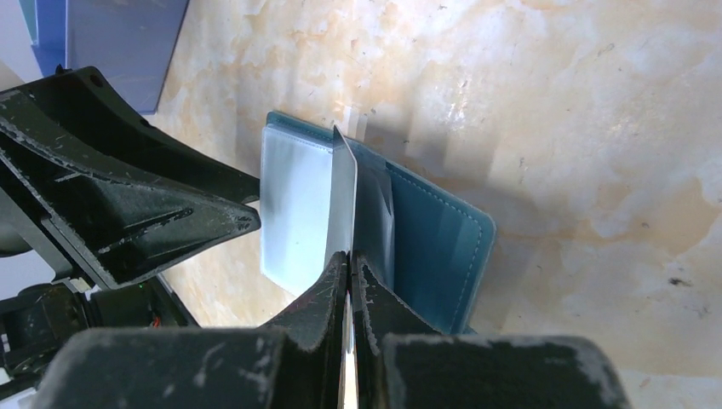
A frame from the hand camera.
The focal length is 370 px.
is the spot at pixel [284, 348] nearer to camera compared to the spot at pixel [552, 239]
Yes.

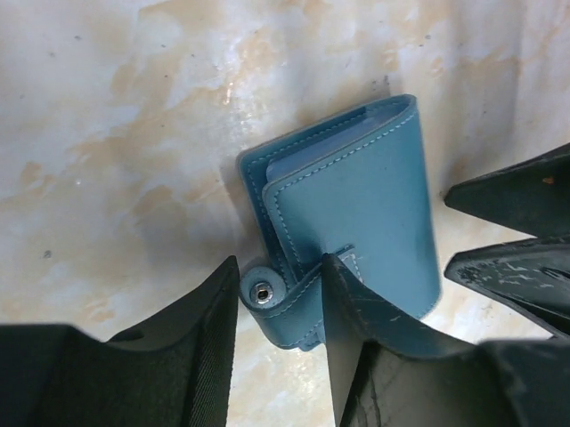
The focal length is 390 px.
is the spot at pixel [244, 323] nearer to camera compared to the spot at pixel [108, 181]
No.

